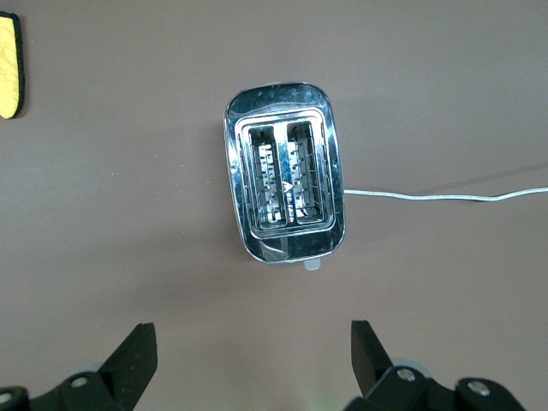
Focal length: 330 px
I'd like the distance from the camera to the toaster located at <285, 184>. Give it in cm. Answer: about 45.7 centimeters
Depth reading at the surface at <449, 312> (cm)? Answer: about 67.1 centimeters
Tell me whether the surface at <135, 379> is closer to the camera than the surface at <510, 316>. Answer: yes
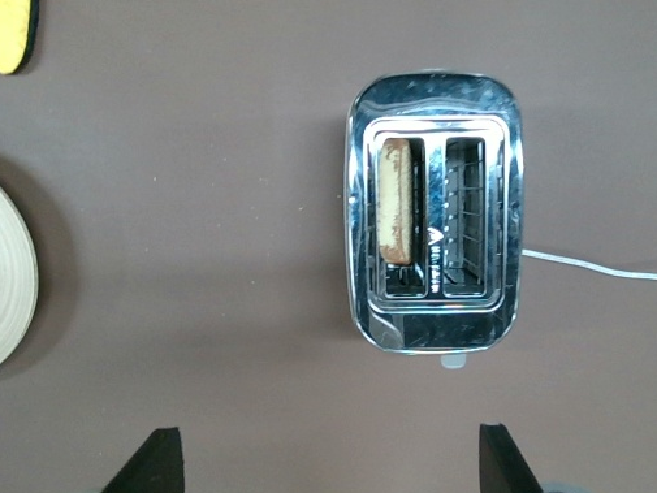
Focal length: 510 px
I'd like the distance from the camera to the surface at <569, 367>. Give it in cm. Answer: about 61.2 centimeters
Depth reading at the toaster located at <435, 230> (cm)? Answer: about 43.2 centimeters
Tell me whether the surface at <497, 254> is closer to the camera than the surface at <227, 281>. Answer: yes
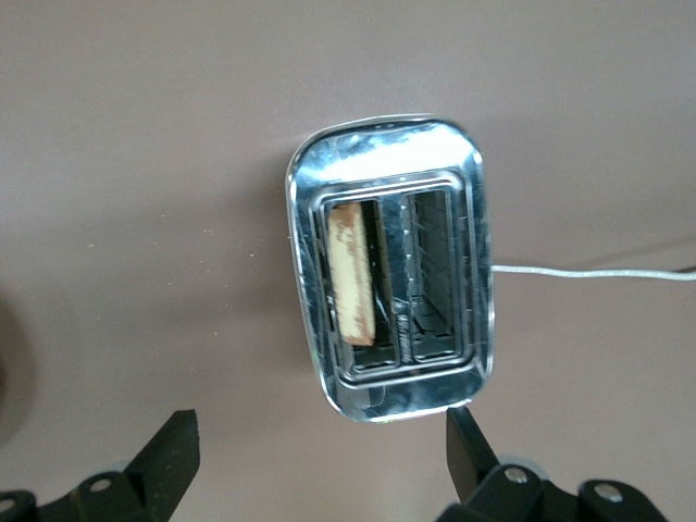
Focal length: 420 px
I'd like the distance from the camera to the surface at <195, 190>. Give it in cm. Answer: about 46.8 centimeters
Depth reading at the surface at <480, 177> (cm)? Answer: about 31.3 centimeters
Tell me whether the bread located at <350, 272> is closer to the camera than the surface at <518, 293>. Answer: yes
